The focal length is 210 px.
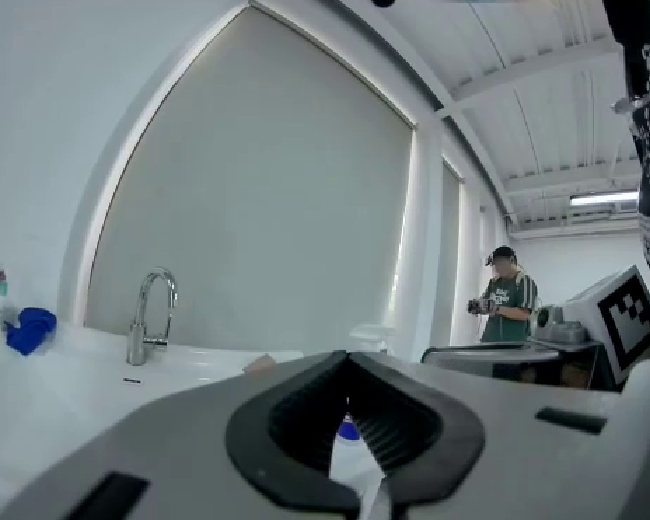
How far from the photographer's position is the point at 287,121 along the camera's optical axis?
3.122ft

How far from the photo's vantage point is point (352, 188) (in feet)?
3.94

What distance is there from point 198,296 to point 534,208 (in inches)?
180.51

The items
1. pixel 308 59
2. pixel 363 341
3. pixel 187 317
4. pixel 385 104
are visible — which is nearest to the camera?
pixel 363 341

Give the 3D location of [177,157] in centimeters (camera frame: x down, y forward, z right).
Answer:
(-38.2, 68.3, -57.5)

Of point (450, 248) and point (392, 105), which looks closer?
point (392, 105)

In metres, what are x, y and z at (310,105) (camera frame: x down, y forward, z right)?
(-0.861, 1.023, -0.098)

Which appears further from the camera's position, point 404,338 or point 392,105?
point 392,105

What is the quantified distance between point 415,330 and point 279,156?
1.30m

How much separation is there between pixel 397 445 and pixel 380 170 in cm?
150.2

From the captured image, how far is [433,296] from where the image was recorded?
55.28 inches

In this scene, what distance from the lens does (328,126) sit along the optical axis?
1098 millimetres

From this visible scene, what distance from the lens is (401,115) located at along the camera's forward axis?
4.994ft

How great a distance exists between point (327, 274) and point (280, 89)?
1.01 meters

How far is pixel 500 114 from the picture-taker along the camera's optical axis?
144.9 centimetres

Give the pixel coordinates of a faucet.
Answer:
(150, 314)

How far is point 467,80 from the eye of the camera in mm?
1278

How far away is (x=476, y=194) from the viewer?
2208mm
